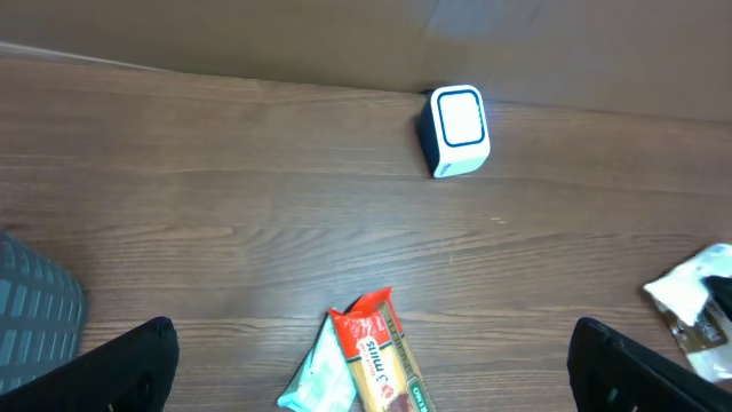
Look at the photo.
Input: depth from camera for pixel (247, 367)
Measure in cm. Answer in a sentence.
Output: The distance from the camera to pixel (247, 367) is 46.3 cm.
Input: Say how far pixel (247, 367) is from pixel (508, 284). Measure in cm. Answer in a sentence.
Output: The direct distance between pixel (247, 367) and pixel (508, 284) works out to 39.4 cm.
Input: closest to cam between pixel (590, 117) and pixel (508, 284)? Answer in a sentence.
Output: Of pixel (590, 117) and pixel (508, 284), the camera is closer to pixel (508, 284).
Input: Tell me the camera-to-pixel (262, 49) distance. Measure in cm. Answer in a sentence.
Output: Measured from the camera, pixel (262, 49) is 56.5 cm away.
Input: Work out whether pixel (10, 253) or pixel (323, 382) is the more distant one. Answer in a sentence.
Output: Seen from the camera, of pixel (10, 253) and pixel (323, 382) the further one is pixel (323, 382).
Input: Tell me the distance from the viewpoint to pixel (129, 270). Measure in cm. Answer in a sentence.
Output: The distance between the lens and pixel (129, 270) is 47.4 cm.
